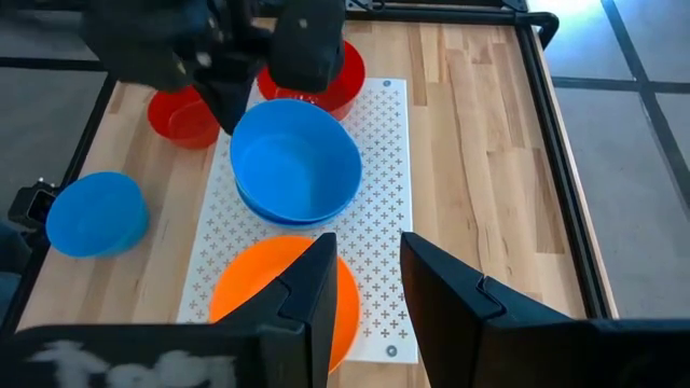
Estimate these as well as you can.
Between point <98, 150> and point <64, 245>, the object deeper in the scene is point <98, 150>.
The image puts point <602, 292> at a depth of forty-five centimetres.
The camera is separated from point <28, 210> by forty-four centimetres.
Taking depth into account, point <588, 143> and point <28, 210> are one hundred eighty-eight centimetres apart.
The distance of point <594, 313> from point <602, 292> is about three centimetres.
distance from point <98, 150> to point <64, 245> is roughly seventeen centimetres
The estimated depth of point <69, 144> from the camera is one hundred fifty-three centimetres.
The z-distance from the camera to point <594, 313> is forty-four centimetres.
